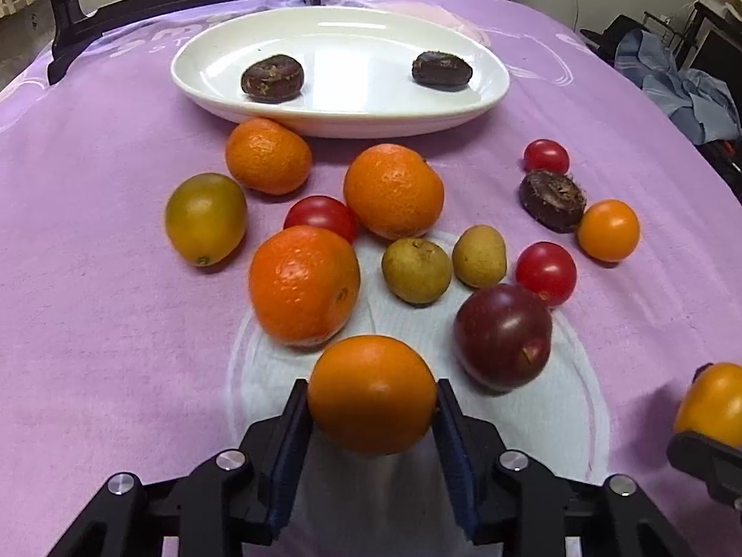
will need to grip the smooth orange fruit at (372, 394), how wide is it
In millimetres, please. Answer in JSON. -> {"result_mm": 37}
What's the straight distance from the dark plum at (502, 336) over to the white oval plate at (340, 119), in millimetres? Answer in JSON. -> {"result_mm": 125}
